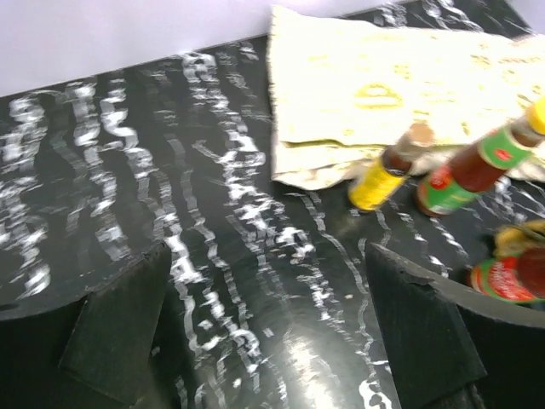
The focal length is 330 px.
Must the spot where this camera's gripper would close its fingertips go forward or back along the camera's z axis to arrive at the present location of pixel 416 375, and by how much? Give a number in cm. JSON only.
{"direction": "back", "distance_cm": 5.2}

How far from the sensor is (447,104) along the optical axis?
1.482 ft

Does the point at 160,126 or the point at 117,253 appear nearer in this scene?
the point at 117,253

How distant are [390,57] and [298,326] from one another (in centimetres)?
37.8

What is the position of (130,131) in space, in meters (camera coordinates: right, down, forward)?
(-0.190, -0.101, 0.438)

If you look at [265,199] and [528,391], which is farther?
[265,199]

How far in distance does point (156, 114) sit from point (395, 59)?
13.36 inches

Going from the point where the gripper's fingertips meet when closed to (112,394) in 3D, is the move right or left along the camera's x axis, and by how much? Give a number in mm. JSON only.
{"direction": "left", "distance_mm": 45}

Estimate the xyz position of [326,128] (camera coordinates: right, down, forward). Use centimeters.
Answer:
(6.9, -10.4, 43.3)

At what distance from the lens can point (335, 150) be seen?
0.417 meters

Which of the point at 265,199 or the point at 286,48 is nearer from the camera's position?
the point at 265,199

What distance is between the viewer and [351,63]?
0.463 m

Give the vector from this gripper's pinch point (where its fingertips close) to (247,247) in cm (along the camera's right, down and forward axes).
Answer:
(-3.0, 2.8, 24.8)

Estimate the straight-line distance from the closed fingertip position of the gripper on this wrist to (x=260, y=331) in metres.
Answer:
0.246

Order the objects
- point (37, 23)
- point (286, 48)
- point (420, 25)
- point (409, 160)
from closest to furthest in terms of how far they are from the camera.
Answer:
point (409, 160)
point (37, 23)
point (286, 48)
point (420, 25)

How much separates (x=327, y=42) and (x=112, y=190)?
0.357m

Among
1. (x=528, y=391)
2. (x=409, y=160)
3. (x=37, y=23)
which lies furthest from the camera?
(x=37, y=23)

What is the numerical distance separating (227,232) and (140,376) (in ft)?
0.944

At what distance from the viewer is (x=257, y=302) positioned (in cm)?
37.6

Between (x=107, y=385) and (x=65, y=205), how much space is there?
0.367 m

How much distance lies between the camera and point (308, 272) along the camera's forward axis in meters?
0.394

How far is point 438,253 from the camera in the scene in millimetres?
420

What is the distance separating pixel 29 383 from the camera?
64mm

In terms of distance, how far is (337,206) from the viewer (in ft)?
1.408

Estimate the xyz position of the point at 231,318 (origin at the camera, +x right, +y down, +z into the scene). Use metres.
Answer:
(-0.047, 0.122, 0.367)

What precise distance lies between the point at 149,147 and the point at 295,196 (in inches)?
7.92

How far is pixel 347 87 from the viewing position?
45.7 cm
